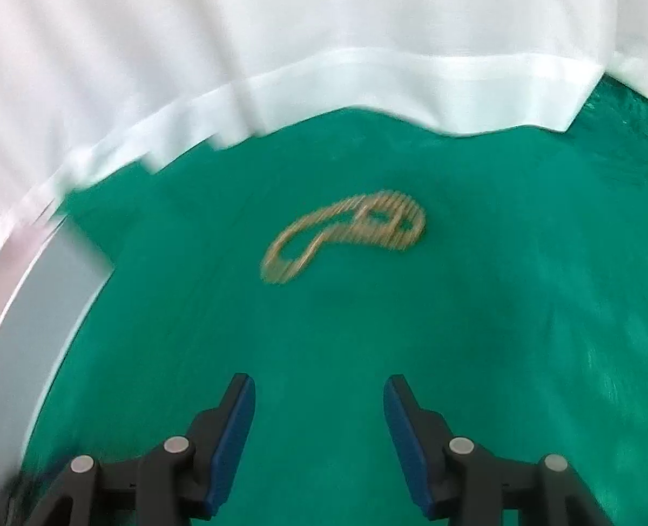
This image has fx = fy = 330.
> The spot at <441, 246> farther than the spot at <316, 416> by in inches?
roughly 1.7 inches
